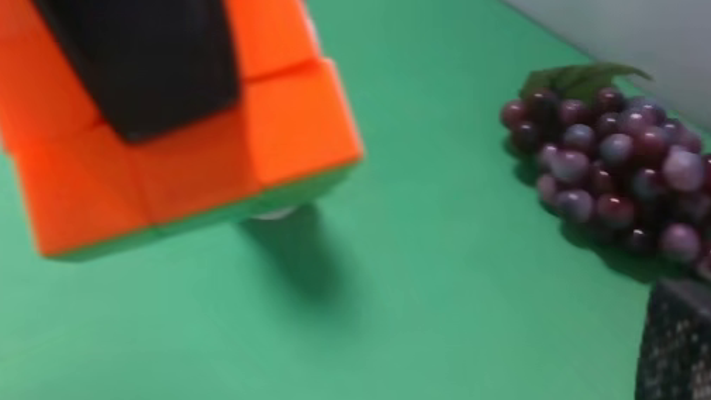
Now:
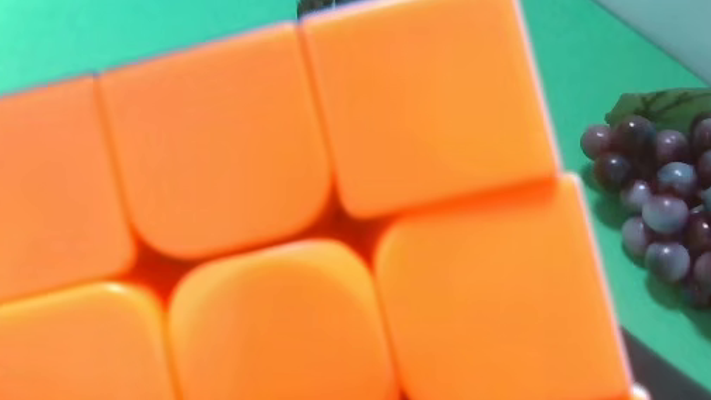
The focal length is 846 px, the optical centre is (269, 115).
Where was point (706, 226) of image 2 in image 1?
[603, 173]
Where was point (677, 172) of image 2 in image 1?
[579, 132]
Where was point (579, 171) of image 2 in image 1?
[500, 140]
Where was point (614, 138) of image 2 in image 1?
[525, 108]
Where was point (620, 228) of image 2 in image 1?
[534, 185]
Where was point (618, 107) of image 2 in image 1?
[528, 84]
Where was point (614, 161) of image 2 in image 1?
[525, 126]
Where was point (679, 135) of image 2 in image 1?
[580, 103]
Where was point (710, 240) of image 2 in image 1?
[608, 185]
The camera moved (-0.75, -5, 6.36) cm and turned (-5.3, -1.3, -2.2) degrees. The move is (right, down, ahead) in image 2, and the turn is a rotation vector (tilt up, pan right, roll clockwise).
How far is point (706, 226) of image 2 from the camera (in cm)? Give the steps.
Same point in image 1: (603, 173)
Lens distortion: small
With the camera's turn undone = (603, 173) rotated by (5.3, 1.3, 2.2) degrees = (623, 108)
Parallax in y = 108 − 226 = -118 px
Pixels from centre = 108 − 115 = -7 px
Depth = (focal length × move down − pixels from centre × move ahead) ÷ parallax = (846 × (-5) − (-7) × 6.36) ÷ (-118) = (-4230 − (-44.52)) ÷ (-118) = -4185.48 ÷ (-118) = 35.5 cm
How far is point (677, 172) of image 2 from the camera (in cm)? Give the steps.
Same point in image 1: (579, 132)
Lens distortion: small
With the camera's turn undone = (579, 132) rotated by (5.3, 1.3, 2.2) degrees = (602, 66)
Parallax in y = 66 − 172 = -106 px
Pixels from centre = 66 − 115 = -49 px
Depth = (focal length × move down − pixels from centre × move ahead) ÷ parallax = (846 × (-5) − (-49) × 6.36) ÷ (-106) = (-4230 − (-311.64)) ÷ (-106) = -3918.36 ÷ (-106) = 37.0 cm
